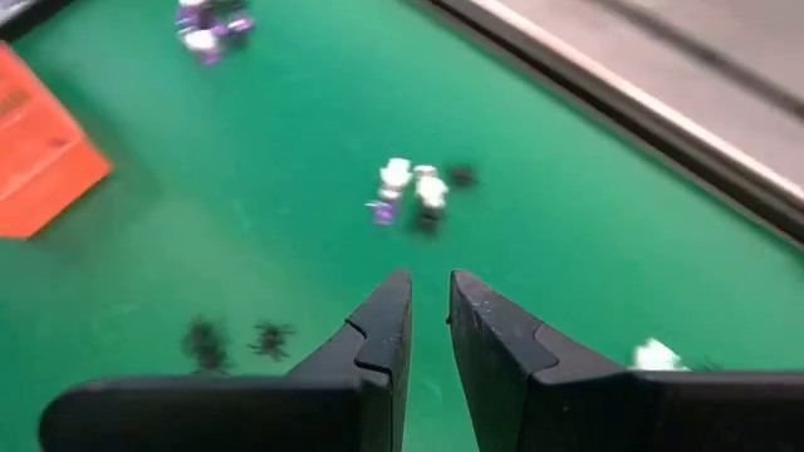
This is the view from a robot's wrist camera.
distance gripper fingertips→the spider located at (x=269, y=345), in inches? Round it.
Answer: approx. 9 in
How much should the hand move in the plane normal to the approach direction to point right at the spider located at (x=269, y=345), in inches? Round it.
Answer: left 4 in, down 5 in
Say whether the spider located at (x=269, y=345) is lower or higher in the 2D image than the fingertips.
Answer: lower
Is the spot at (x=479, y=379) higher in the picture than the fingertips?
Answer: no
